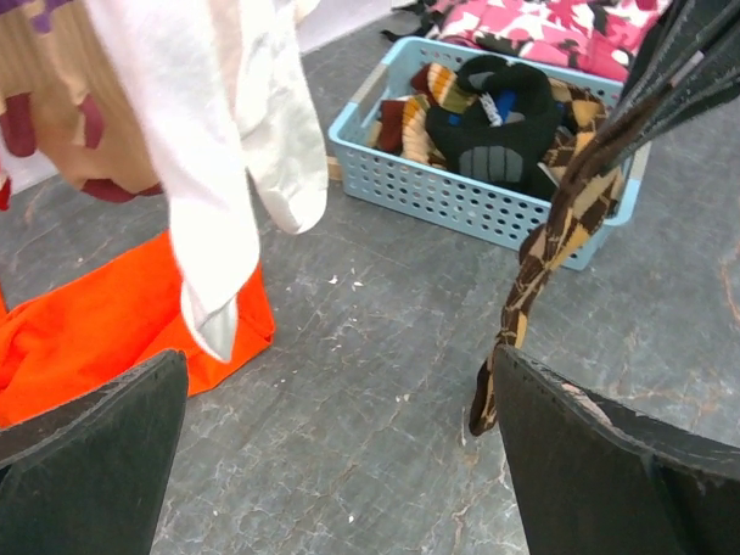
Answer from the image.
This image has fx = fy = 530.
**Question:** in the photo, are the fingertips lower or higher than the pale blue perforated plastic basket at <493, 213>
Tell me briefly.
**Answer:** The fingertips are lower in the photo.

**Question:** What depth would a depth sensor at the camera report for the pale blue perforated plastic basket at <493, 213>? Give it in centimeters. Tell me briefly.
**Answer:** 51.1 cm or so.

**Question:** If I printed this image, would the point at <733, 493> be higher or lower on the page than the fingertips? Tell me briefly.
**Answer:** In the image, the point at <733, 493> appears lower than the fingertips.

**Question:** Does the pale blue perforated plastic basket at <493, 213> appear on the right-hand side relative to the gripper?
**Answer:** Yep.

